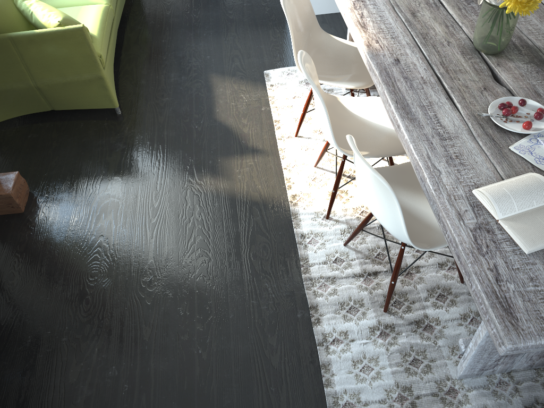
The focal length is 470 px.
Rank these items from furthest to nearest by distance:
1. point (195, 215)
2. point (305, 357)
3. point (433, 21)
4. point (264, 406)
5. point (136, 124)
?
point (136, 124)
point (195, 215)
point (433, 21)
point (305, 357)
point (264, 406)

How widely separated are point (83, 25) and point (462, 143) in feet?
7.18

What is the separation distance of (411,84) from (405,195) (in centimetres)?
45

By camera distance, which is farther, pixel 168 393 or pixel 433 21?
pixel 433 21

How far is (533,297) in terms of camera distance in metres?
1.19

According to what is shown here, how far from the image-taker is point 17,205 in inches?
98.9

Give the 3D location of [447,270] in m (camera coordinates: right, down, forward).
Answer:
(0.80, 0.31, 2.16)

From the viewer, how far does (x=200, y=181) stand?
264cm

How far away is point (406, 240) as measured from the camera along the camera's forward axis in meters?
1.68

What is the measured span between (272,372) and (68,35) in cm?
216

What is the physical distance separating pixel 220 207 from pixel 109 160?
802 mm

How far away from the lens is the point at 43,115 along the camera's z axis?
10.3 ft

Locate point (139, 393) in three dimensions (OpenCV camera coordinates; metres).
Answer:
(-0.52, 0.75, 1.86)

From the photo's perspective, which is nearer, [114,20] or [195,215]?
[195,215]

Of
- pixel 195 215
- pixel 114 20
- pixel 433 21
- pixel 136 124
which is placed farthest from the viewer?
pixel 114 20

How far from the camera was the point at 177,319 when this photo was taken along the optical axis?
2075 mm

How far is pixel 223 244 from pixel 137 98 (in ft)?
4.74

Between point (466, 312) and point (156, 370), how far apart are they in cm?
132

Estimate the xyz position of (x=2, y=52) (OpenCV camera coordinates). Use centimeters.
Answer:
(-155, -87, 271)

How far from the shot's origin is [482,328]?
5.14 ft

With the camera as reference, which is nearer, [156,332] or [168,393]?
[168,393]

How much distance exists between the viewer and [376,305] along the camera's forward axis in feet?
6.75

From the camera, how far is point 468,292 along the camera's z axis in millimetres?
2076
